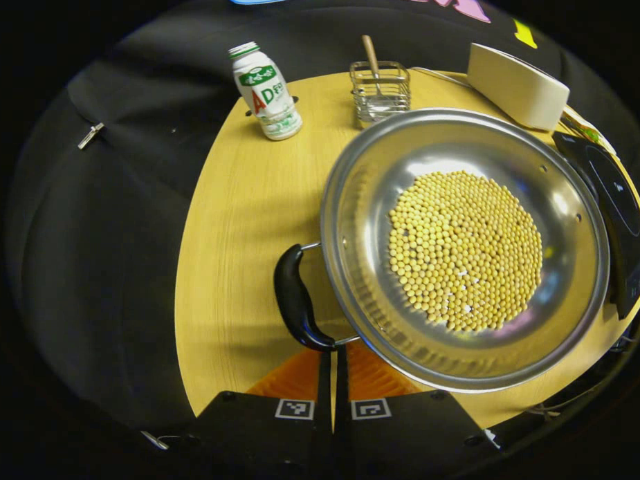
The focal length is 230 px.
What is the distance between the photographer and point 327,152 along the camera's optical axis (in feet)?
0.93

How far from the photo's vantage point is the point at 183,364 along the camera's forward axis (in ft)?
0.64

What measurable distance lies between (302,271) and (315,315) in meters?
0.05

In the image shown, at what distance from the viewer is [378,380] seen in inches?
3.24

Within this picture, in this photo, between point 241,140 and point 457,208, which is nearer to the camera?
point 457,208

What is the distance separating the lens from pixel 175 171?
0.56 metres

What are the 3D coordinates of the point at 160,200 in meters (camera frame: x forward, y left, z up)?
(0.547, 0.493, 0.138)

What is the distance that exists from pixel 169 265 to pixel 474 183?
767 mm

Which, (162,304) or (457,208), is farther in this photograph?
(162,304)

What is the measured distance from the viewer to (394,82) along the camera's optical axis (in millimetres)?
193

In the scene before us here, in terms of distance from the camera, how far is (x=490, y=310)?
0.470 ft

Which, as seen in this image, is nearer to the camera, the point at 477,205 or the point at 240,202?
the point at 477,205

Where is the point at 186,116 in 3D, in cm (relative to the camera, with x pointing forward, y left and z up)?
(46.5, 39.9, 40.5)

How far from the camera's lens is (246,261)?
23.7 centimetres

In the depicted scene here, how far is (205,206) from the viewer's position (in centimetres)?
28.6

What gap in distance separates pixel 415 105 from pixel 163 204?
2.349 feet

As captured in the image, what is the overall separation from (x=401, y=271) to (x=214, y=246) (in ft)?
0.70

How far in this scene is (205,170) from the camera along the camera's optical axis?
32.2cm

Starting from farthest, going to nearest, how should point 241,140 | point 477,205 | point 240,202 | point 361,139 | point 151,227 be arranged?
point 151,227
point 241,140
point 240,202
point 477,205
point 361,139

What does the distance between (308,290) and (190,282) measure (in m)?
0.15

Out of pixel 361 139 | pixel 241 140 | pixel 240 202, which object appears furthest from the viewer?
pixel 241 140

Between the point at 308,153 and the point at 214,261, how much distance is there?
202 millimetres

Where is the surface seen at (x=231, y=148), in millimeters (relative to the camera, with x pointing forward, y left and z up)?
(334, 155, 177)
